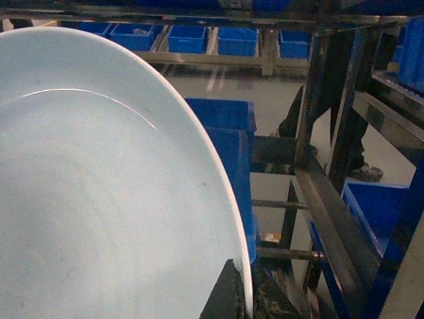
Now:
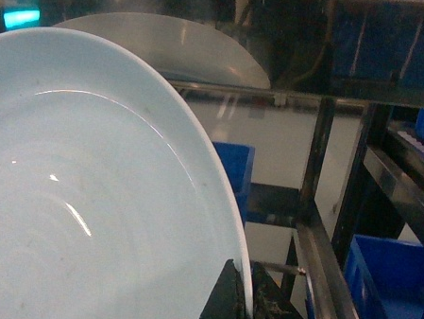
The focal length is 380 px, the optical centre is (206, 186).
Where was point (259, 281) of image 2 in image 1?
on the gripper
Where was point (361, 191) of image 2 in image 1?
[351, 135]
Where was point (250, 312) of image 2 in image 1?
on the gripper
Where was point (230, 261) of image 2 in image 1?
on the gripper
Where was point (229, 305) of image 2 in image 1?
on the gripper
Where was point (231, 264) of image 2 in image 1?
on the gripper
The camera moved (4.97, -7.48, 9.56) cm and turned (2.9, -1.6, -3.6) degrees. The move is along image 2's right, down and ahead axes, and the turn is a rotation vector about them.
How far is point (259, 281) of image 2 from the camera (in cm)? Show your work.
In image 1: it moves with the camera, so can't triangulate
Estimated depth ≈ 8.6 cm
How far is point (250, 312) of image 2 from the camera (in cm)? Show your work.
In image 1: it moves with the camera, so can't triangulate
Estimated depth ≈ 8.4 cm
